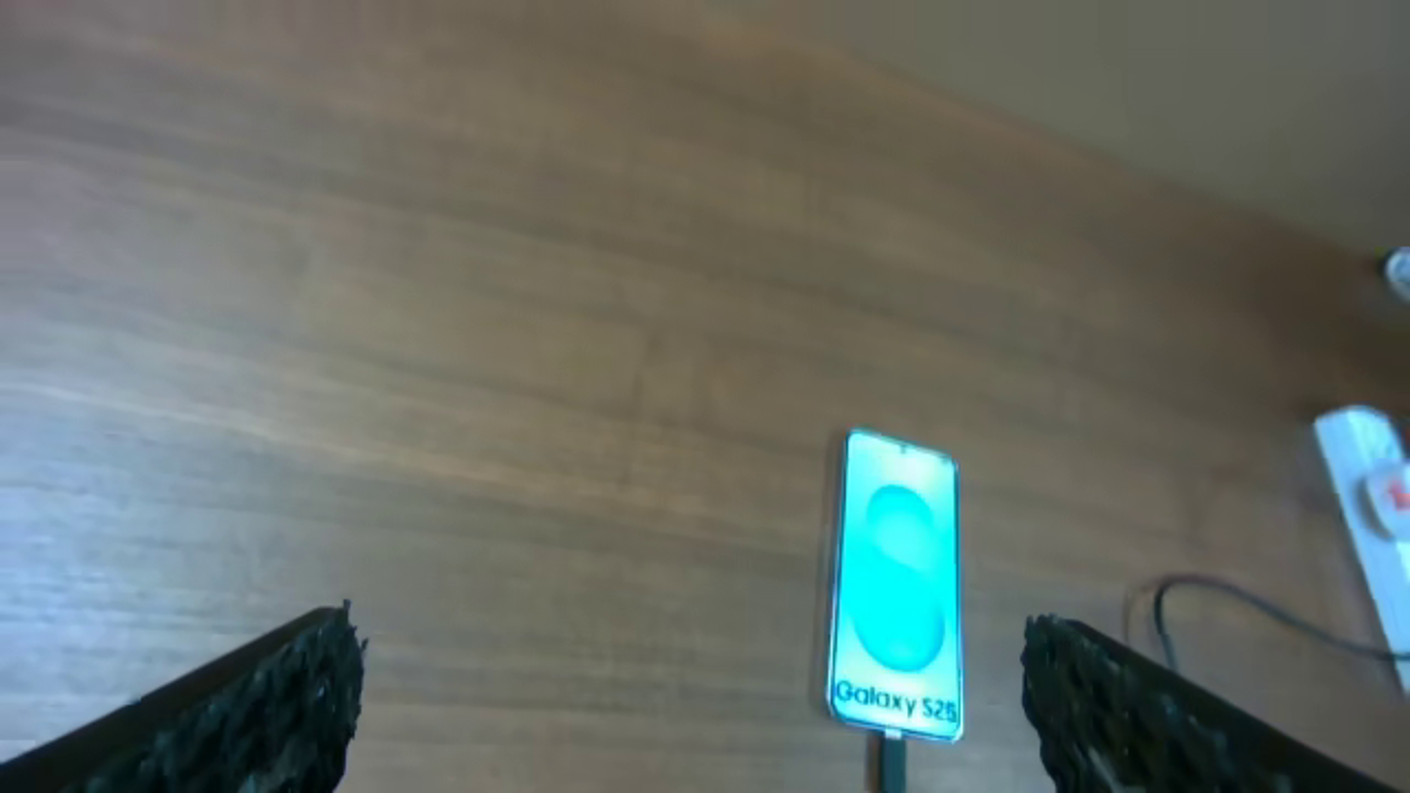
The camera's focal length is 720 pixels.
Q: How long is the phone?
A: Approximately 14.8 cm
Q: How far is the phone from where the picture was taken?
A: Approximately 34.3 cm
